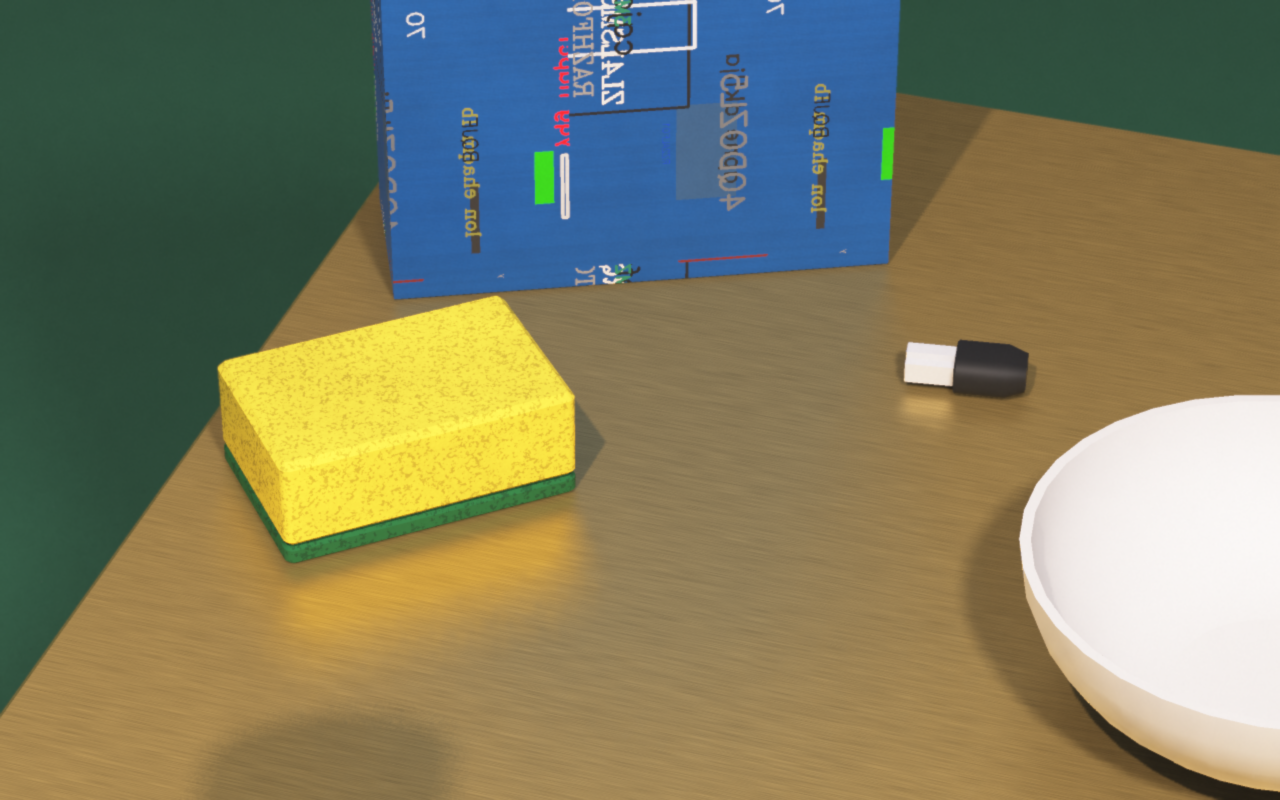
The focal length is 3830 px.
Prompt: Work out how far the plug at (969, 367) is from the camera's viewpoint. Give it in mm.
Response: 1160 millimeters

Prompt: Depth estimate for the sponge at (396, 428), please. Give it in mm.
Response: 1093 millimeters

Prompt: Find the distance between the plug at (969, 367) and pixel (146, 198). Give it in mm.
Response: 1371 millimeters

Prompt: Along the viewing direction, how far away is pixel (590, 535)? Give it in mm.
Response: 1110 millimeters

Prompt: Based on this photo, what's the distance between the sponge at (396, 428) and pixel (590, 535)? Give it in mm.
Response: 66 millimeters

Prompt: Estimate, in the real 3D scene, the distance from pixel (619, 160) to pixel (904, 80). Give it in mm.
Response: 1411 millimeters

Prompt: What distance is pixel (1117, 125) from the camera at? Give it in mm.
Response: 2534 millimeters

